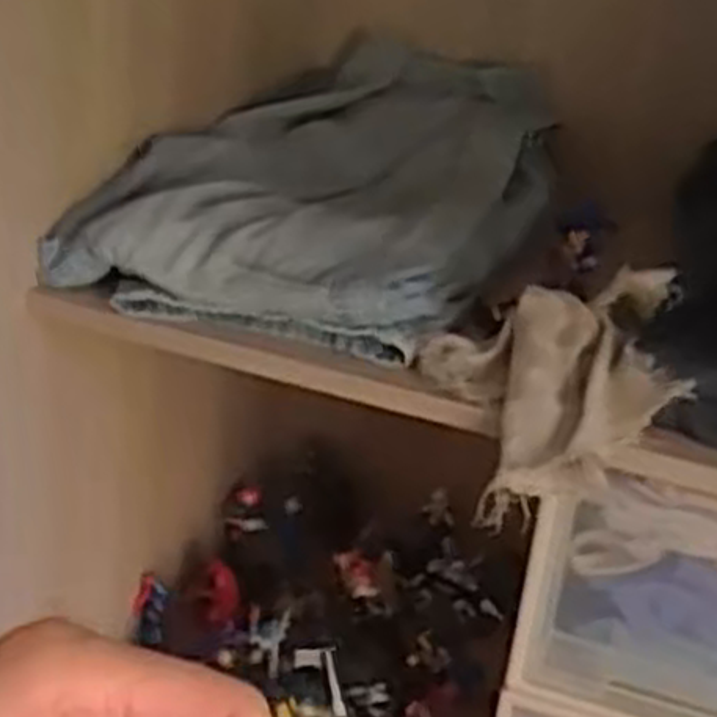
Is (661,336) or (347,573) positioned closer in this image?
(661,336)

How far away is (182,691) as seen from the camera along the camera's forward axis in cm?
26.8

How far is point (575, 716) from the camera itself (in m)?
0.903

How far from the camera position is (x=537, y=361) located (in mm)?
777

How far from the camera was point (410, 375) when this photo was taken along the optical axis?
2.584ft

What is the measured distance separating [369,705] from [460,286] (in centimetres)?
41.2

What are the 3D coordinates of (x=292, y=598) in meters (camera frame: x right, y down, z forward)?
(-0.071, 0.261, 1.328)

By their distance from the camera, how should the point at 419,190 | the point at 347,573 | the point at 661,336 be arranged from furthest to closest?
the point at 347,573, the point at 419,190, the point at 661,336

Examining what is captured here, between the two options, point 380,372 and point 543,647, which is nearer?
point 380,372

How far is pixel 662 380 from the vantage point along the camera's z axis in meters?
0.759

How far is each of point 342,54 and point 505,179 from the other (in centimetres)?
23.1

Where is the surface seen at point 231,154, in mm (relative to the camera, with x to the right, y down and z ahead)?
(-104, -168, 1004)

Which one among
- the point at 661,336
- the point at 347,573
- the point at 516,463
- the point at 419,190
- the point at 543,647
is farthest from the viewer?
the point at 347,573

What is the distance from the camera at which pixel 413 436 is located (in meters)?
1.341

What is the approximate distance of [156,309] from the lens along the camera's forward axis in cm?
84.0

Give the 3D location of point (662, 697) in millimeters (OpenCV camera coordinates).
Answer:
(219, 243, 877)

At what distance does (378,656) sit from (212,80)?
1.949 ft

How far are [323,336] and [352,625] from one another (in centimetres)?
55.5

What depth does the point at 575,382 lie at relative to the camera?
78.9cm

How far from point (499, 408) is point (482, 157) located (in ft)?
1.255

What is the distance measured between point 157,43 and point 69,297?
0.922 feet

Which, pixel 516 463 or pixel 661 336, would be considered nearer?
pixel 516 463

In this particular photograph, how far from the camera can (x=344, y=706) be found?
3.492 ft
